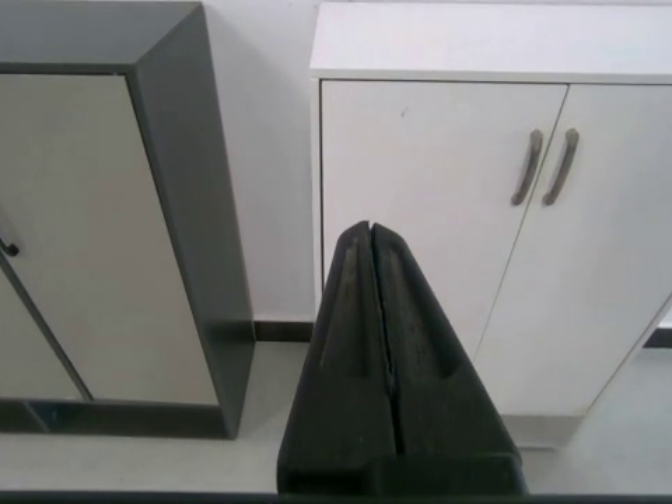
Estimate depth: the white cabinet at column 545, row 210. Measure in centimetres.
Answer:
44.1
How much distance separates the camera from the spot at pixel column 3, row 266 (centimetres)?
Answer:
50.9
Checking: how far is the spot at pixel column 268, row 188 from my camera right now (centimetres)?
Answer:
68.7
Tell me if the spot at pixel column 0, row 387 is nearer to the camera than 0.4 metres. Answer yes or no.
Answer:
No
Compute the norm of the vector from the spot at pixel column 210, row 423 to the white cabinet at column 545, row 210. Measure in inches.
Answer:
23.5
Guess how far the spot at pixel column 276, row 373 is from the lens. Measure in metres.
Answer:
0.840
